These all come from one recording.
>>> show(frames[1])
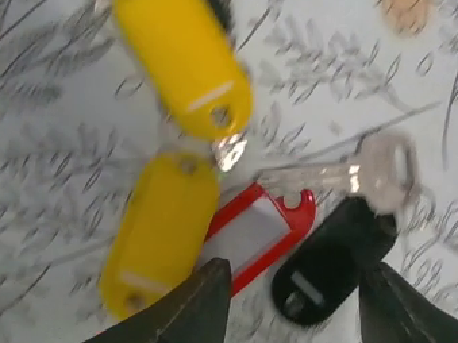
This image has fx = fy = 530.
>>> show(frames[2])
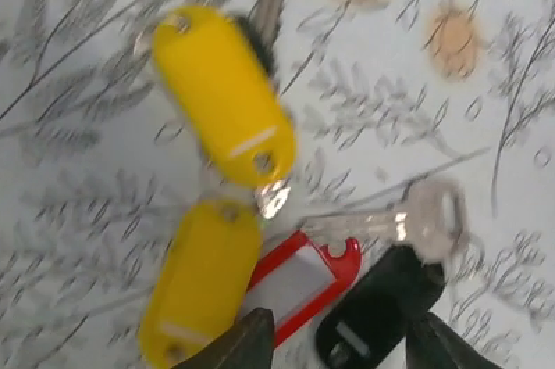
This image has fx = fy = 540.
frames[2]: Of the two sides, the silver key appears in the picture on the right.
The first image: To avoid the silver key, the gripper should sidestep left.
